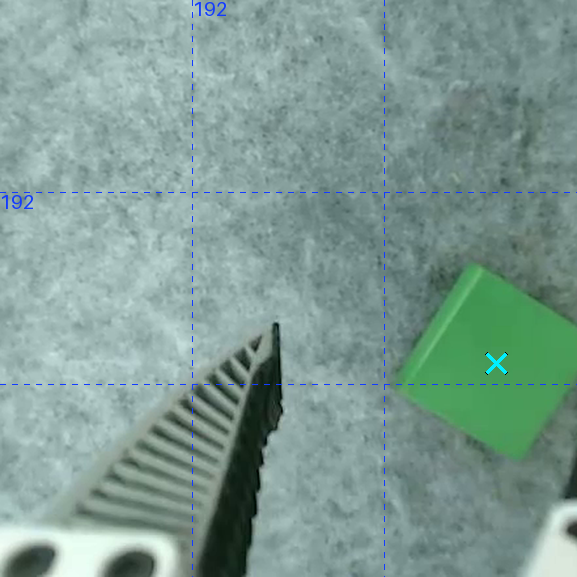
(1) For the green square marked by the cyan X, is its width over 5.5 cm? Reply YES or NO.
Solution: NO
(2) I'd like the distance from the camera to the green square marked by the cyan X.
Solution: 13.1 cm
